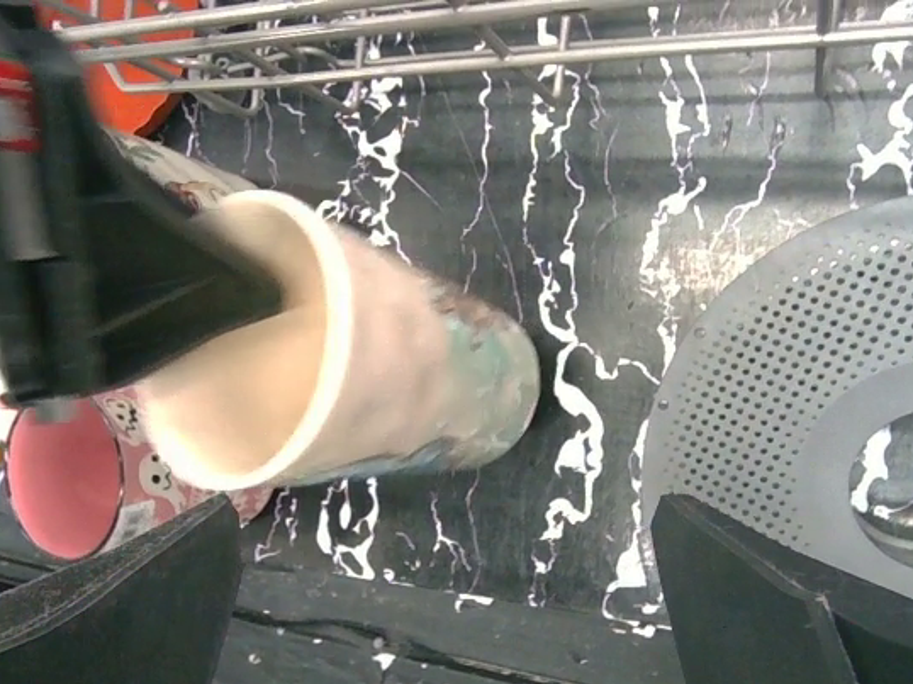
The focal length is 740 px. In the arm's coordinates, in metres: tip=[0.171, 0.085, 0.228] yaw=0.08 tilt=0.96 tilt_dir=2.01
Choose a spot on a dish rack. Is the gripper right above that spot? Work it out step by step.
Dish rack: pixel (274, 41)
Spot straight below the gripper: (655, 456)
Gap right in the picture ≈ -0.109 m
Gap up in the picture ≈ 0.156 m
Picture right, in the arm's axes = (cos(yaw), sin(yaw)) = (cos(0.08), sin(0.08)) = (0.997, 0.080)
Picture up, in the arm's axes = (-sin(yaw), cos(yaw)) = (-0.080, 0.997)
Move = gap right × picture right + gap up × picture up = -0.109 × (0.997, 0.080) + 0.156 × (-0.080, 0.997) = (-0.121, 0.147) m
Goal = tip + move = (0.171, 0.085) + (-0.121, 0.147) = (0.050, 0.232) m
Length of the move = √((-0.121)² + 0.147²) = 0.190 m
Lined up (within 0.02 m)? 0.190 ≥ 0.02, so no
